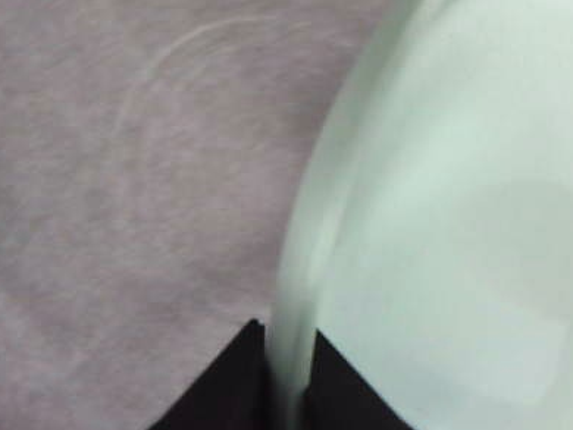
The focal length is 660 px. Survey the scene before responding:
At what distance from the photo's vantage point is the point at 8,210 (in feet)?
0.793

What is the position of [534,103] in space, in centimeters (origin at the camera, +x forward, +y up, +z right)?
(15.4, 2.6, 5.7)

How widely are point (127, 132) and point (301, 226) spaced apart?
15.9cm

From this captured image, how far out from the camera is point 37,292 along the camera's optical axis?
248 millimetres

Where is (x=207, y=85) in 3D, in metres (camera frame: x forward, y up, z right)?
(0.247, 0.049, -0.030)

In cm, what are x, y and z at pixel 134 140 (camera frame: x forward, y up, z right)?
(24.7, 2.8, -5.7)

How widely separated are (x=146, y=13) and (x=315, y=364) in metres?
0.177

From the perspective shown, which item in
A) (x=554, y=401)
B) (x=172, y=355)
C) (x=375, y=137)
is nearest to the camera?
(x=375, y=137)

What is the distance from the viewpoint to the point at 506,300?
0.171m

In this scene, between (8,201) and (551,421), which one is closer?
(551,421)

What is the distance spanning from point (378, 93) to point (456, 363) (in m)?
0.083

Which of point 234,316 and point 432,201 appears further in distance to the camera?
point 234,316

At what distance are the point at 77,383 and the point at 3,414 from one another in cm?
2.8

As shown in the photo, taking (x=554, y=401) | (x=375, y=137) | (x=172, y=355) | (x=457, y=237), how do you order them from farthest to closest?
(x=172, y=355) → (x=554, y=401) → (x=457, y=237) → (x=375, y=137)

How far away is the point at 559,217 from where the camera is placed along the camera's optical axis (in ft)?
0.569

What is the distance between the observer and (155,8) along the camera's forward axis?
243 mm

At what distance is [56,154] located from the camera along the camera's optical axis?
0.242m

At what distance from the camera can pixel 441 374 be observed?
0.165 meters

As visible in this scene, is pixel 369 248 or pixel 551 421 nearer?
pixel 369 248

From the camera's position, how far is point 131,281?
0.256m

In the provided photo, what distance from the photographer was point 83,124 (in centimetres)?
24.3

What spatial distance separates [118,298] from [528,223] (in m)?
0.156

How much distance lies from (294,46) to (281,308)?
170mm
